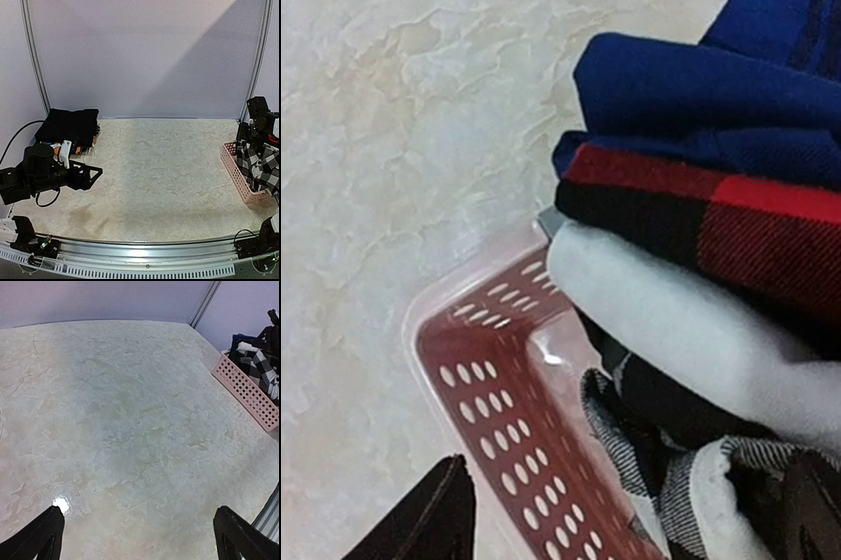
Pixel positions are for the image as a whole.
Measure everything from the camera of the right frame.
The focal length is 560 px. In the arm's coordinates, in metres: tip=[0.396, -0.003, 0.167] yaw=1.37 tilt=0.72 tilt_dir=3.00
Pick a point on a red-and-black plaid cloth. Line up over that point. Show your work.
Red-and-black plaid cloth: pixel (832, 251)
Spot straight below the gripper: (635, 454)
Gap right in the picture ≈ 0.038 m
Gap up in the picture ≈ 0.042 m
Picture right, in the arm's axes = (cos(yaw), sin(yaw)) = (cos(1.37), sin(1.37)) = (0.199, 0.980)
Picture up, in the arm's axes = (-sin(yaw), cos(yaw)) = (-0.980, 0.199)
Move = gap right · picture right + gap up · picture up = 0.038 · (0.199, 0.980) + 0.042 · (-0.980, 0.199) = (-0.034, 0.046) m
Goal = tip + move = (0.396, -0.003) + (-0.034, 0.046) = (0.362, 0.043) m
Distance to move = √((-0.034)² + 0.046²) = 0.057 m
Lined up already (within 0.02 m)? 0.057 ≥ 0.02, so no
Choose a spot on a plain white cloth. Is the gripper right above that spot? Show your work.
Plain white cloth: pixel (702, 332)
Spot straight below the gripper: (635, 454)
Gap right in the picture ≈ 0.016 m
Gap up in the picture ≈ 0.029 m
Picture right, in the arm's axes = (cos(yaw), sin(yaw)) = (cos(1.37), sin(1.37)) = (0.199, 0.980)
Picture up, in the arm's axes = (-sin(yaw), cos(yaw)) = (-0.980, 0.199)
Move = gap right · picture right + gap up · picture up = 0.016 · (0.199, 0.980) + 0.029 · (-0.980, 0.199) = (-0.025, 0.021) m
Goal = tip + move = (0.396, -0.003) + (-0.025, 0.021) = (0.371, 0.018) m
Distance to move = √((-0.025)² + 0.021²) = 0.033 m
Lined up (within 0.02 m)? 0.033 ≥ 0.02, so no
